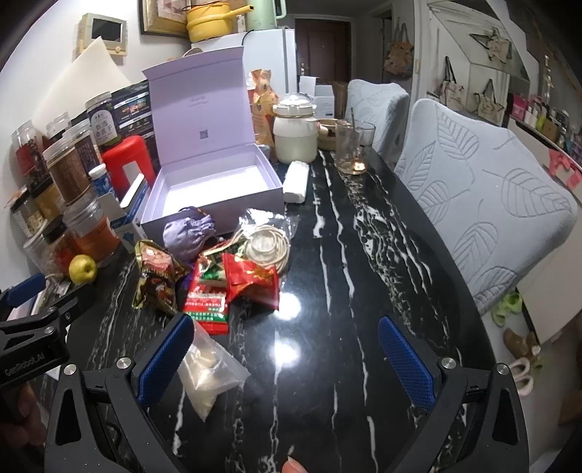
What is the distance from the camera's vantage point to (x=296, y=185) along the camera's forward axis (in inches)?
15.18

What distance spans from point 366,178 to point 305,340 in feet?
1.214

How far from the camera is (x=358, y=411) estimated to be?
159 mm

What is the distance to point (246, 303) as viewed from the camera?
250mm

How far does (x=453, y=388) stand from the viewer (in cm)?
4.8

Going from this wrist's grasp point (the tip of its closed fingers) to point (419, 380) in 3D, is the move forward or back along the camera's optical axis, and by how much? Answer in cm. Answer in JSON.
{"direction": "back", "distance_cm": 6.7}

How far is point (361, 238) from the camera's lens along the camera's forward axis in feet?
1.036

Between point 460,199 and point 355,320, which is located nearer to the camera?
point 355,320

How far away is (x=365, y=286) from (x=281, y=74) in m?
1.067

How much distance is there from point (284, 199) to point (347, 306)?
0.216 meters

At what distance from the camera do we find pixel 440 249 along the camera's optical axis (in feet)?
0.964

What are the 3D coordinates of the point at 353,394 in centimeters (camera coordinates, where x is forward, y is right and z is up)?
(17.2, 6.3, -13.7)

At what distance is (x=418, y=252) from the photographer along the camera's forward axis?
0.954ft

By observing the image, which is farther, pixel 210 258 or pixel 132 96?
pixel 132 96

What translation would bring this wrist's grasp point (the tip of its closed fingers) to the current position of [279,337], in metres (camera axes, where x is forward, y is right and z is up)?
(0.090, -0.008, -0.056)

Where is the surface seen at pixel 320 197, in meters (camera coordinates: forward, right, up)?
(0.393, 0.061, 0.092)

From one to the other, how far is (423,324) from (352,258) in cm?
12.8

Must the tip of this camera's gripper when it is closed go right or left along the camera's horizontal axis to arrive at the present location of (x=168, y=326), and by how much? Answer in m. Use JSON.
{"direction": "left", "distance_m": 0.057}

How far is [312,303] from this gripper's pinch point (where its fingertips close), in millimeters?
124

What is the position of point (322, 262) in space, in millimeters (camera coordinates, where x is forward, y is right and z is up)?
(288, 47, -18)

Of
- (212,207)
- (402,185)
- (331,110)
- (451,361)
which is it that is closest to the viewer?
(451,361)

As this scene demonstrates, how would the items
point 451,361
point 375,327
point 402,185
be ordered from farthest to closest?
point 402,185, point 375,327, point 451,361

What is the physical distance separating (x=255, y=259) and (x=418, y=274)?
0.714ft

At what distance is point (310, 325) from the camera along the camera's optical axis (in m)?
0.228

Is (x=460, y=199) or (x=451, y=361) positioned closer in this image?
(x=451, y=361)

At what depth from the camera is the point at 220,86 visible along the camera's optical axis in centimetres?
38.4

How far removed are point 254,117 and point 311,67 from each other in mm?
3607
